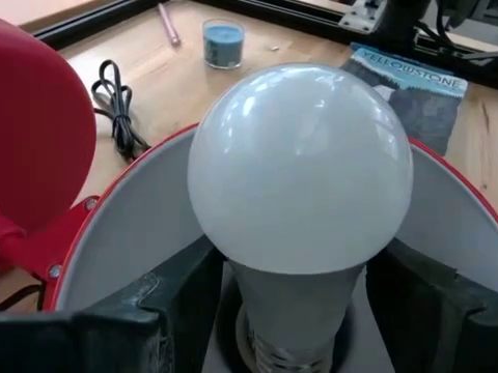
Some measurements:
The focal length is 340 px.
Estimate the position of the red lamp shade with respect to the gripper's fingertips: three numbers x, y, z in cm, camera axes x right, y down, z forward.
[5.5, -0.9, 0.7]
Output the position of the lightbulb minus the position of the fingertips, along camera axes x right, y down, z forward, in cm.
[-0.3, -2.1, -4.4]
